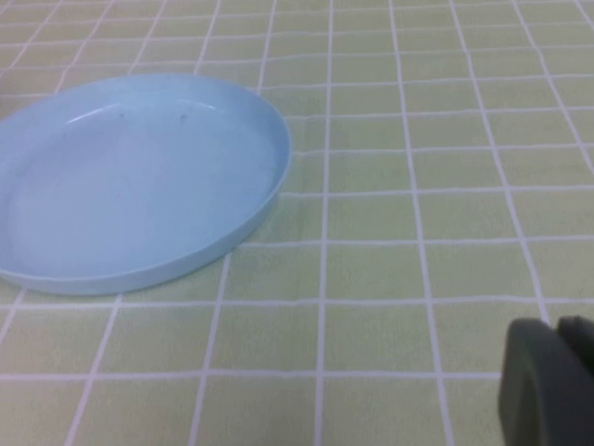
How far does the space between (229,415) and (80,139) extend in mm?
257

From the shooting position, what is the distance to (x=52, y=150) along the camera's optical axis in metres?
0.445

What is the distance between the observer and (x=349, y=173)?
0.406 m

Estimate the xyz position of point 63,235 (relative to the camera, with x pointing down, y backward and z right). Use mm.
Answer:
(7, -372, -132)

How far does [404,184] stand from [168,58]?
0.858ft

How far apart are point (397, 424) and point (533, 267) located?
0.119 meters

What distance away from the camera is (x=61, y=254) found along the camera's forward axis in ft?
1.177

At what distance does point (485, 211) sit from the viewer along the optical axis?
367 millimetres

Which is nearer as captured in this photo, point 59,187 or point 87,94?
point 59,187

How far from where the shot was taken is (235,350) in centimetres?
29.9

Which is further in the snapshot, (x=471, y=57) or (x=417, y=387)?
(x=471, y=57)

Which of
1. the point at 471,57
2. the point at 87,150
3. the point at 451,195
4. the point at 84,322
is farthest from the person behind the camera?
the point at 471,57

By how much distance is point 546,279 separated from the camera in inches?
12.69

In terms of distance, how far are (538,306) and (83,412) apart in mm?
212

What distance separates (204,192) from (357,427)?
0.612 feet

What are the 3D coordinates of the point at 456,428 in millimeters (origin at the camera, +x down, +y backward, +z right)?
(83, -259, 64)

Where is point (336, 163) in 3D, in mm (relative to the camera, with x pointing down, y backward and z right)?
(-38, -415, 25)

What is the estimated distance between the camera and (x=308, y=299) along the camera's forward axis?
1.055 feet

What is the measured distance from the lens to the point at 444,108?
460mm

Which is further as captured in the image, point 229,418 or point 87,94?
point 87,94

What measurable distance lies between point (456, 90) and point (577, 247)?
7.10 inches

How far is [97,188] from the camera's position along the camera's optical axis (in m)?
0.407

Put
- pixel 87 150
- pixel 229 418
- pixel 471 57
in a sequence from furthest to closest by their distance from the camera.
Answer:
pixel 471 57, pixel 87 150, pixel 229 418
